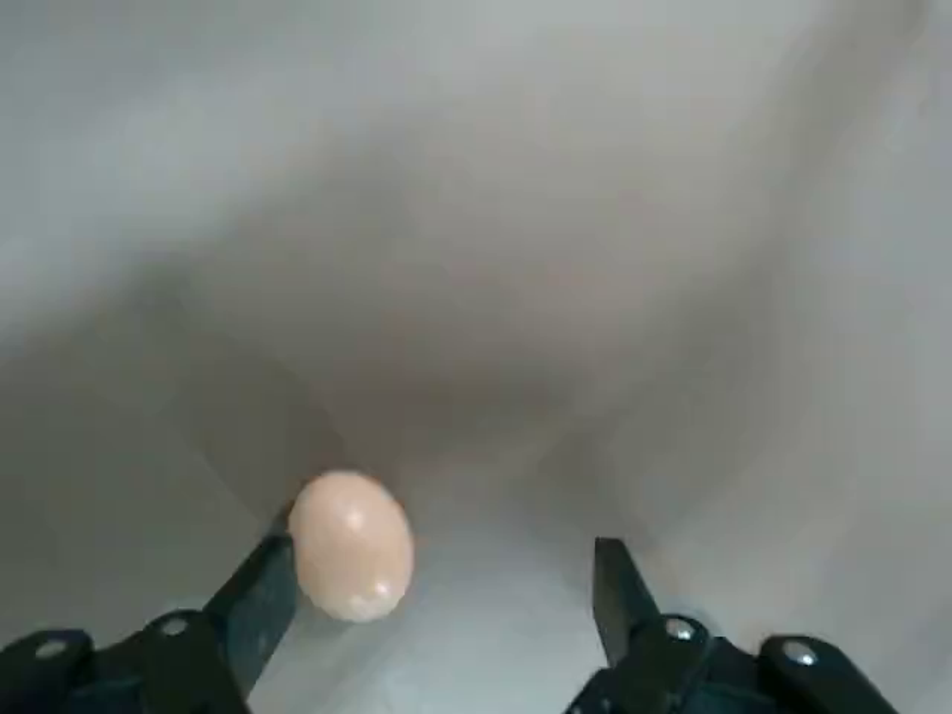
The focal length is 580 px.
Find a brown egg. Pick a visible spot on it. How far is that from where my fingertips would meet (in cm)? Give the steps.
Where the fingertips would meet: pixel (448, 552), depth ≈ 15.6 cm
Brown egg: pixel (351, 536), depth ≈ 17.3 cm
Ahead = object depth − fingertip depth = 17.3 − 15.6 = 1.7 cm
Right of the fingertips ≈ -3.0 cm
Down from the fingertips ≈ 0.1 cm
Straight-line distance = √(ahead² + right² + down²) = √(1.7² + (-3.0)² + 0.1²) = 3.4 cm
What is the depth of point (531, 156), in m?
0.22
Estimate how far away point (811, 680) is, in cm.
8.6
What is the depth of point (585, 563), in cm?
27.7
